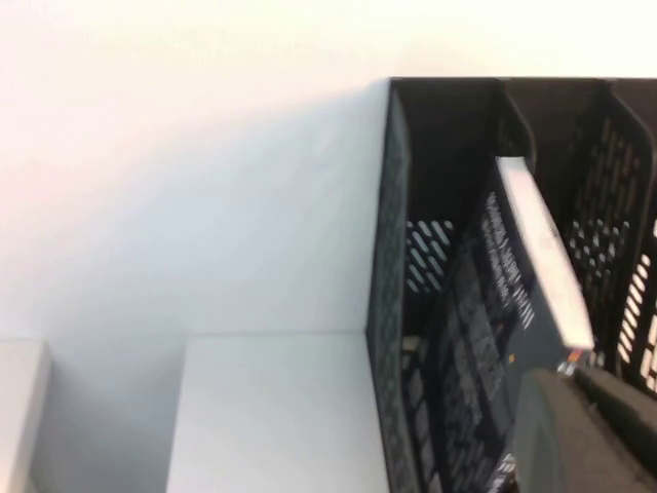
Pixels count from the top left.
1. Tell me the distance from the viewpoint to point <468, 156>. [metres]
about 0.485 m
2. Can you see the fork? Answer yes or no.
no
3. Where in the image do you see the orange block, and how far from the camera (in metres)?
orange block not found
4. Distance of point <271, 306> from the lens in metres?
about 0.592 m
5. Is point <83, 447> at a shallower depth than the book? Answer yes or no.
no
